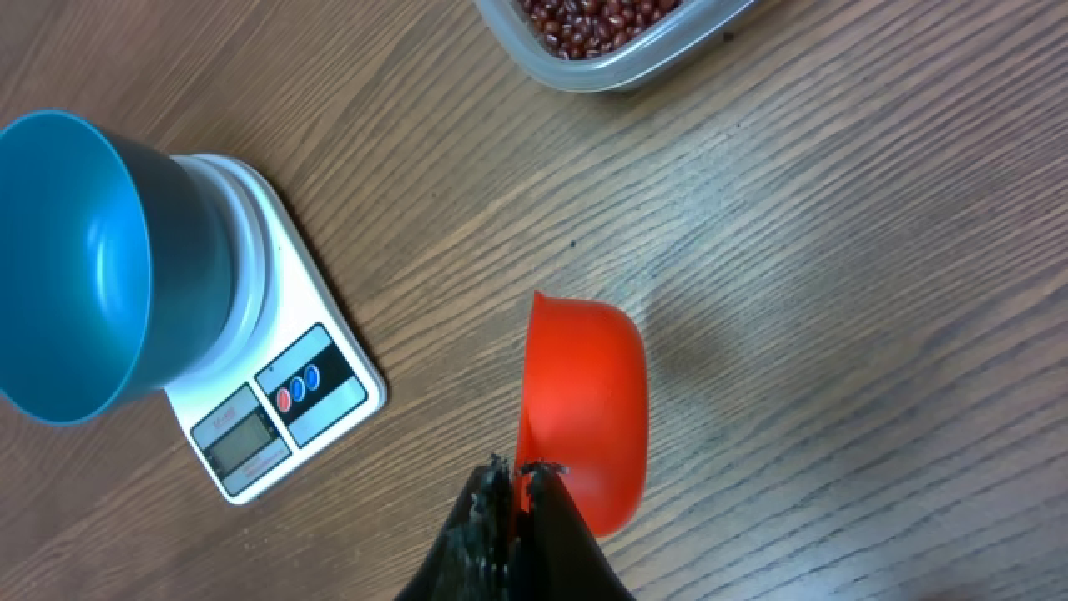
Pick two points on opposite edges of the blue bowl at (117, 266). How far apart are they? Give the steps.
Real size ≈ 13.3 cm
Edge pixels: (116, 137), (116, 404)
Size in pixels = 404 - 137 = 267 px
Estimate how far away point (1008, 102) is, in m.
0.218
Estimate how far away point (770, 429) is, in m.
0.254
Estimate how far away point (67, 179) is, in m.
0.331
